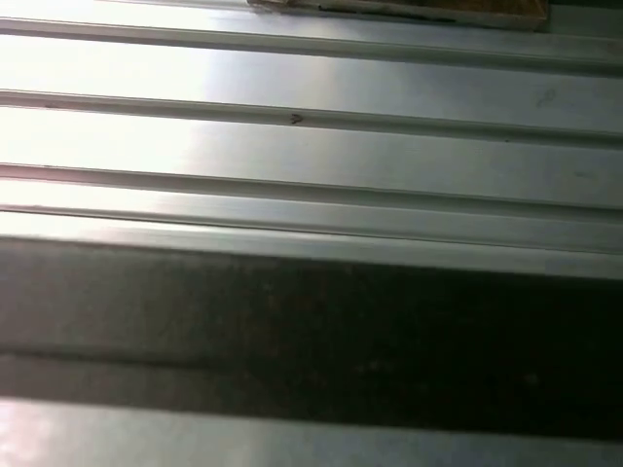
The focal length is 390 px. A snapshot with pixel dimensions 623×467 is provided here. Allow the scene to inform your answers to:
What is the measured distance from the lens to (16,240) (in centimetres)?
19.7

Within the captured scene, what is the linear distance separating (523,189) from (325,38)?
131 mm

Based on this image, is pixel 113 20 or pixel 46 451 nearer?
pixel 46 451

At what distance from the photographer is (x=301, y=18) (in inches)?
8.18

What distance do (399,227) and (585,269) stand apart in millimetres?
100

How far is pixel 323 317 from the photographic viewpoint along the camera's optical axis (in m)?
0.201

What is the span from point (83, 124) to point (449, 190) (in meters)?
0.195

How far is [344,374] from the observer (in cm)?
19.5

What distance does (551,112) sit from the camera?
8.04 inches

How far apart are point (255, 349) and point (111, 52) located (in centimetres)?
17.7

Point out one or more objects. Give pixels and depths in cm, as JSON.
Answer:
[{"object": "ribbed grey metal table", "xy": [311, 136], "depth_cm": 20.4}]

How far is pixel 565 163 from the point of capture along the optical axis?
0.201 meters

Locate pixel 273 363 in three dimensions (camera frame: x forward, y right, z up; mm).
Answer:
(196, -18, -64)

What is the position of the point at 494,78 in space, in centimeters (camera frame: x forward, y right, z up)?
(20.6, 10.0, 8.6)

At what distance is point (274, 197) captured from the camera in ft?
0.656

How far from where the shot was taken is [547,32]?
208 millimetres
